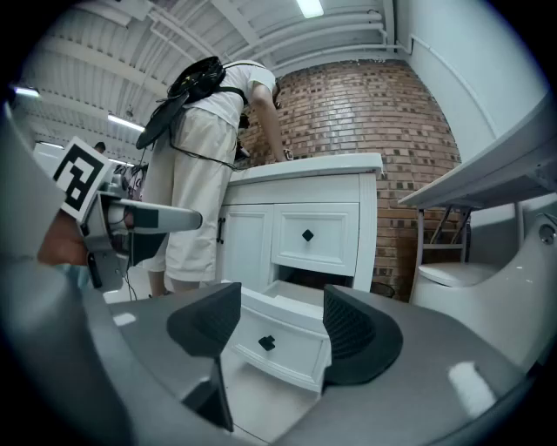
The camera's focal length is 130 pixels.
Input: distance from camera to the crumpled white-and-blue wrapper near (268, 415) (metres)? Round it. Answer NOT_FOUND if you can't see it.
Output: NOT_FOUND
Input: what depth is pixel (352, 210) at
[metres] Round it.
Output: About 0.36 meters.
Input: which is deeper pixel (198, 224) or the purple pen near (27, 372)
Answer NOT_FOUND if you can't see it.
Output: NOT_FOUND
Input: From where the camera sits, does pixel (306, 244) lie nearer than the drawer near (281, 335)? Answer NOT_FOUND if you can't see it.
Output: No.
